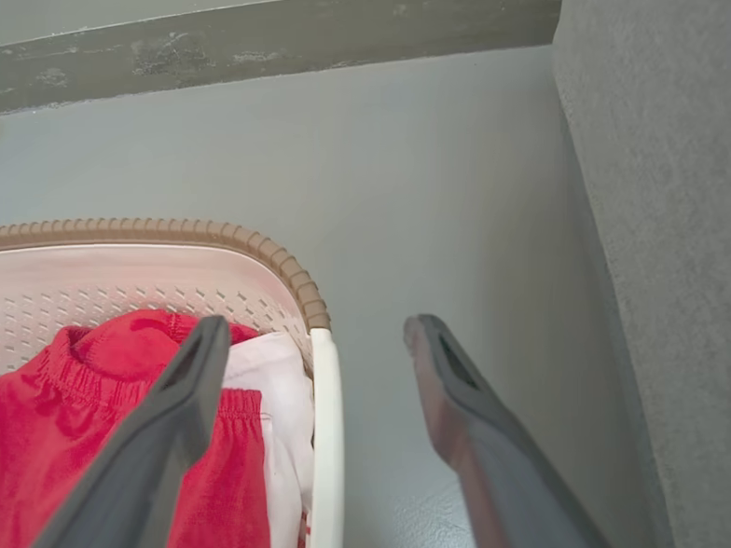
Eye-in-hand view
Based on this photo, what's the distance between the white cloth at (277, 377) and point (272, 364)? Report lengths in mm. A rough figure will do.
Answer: 7
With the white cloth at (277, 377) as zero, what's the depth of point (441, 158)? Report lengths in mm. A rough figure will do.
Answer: 165
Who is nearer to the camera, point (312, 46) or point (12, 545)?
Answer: point (12, 545)
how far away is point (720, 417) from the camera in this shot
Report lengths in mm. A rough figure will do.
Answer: 144
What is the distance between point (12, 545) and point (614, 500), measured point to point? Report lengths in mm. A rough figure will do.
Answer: 316
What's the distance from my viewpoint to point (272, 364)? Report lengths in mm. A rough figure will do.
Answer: 229
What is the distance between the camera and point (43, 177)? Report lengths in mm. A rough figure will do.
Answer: 421
